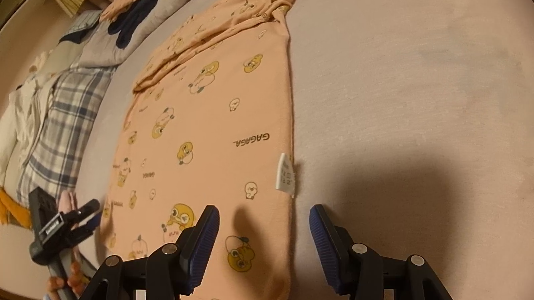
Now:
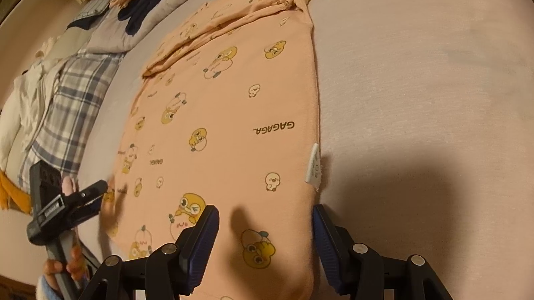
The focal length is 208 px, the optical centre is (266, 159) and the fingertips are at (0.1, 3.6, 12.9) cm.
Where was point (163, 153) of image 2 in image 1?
[154, 166]
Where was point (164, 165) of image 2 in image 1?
[156, 177]
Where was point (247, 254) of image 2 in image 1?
[231, 258]
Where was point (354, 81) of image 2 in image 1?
[327, 90]
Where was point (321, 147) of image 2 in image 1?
[294, 156]
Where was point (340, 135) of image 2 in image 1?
[312, 144]
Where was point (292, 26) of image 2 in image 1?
[269, 39]
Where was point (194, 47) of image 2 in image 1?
[181, 61]
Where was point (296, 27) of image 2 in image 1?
[273, 39]
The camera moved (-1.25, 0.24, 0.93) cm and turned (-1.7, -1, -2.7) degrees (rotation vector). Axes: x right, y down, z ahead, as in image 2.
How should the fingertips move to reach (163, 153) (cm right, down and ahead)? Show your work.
Match in image 1: (154, 166)
Lens distortion: too large to triangulate
Depth ≈ 21.0 cm
Right of the camera ≈ -11.4 cm
Down from the camera ≈ -0.6 cm
Offset = (right, down, depth) − fingertips = (-11.4, -0.6, 21.0) − (0.1, 3.6, 12.9) = (-11.5, -4.2, 8.1) cm
Between the fingers? no
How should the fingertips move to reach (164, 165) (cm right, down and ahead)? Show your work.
Match in image 1: (156, 177)
Lens distortion: too large to triangulate
Depth ≈ 20.1 cm
Right of the camera ≈ -10.7 cm
Down from the camera ≈ 0.6 cm
Offset = (right, down, depth) − fingertips = (-10.7, 0.6, 20.1) − (0.1, 3.6, 12.9) = (-10.8, -3.0, 7.2) cm
Between the fingers? no
